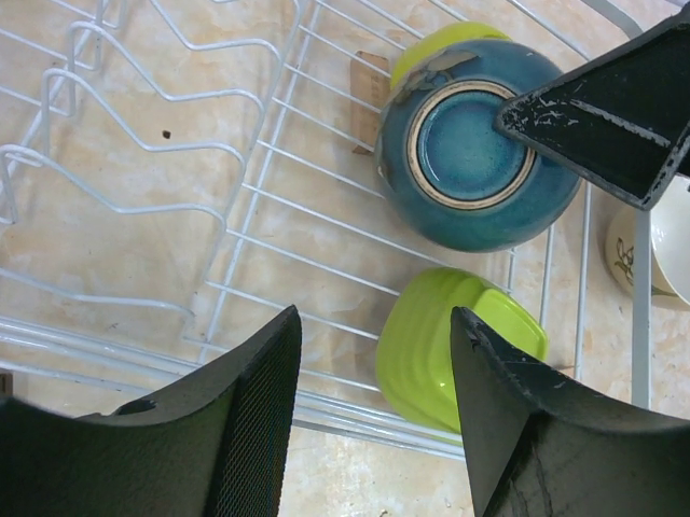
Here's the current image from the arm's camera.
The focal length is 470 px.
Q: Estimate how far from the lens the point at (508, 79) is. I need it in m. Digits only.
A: 0.213
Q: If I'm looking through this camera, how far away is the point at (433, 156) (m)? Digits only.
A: 0.226
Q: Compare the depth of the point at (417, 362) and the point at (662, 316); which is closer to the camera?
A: point at (417, 362)
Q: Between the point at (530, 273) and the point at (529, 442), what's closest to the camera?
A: point at (529, 442)
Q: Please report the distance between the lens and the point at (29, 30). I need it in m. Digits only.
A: 0.268
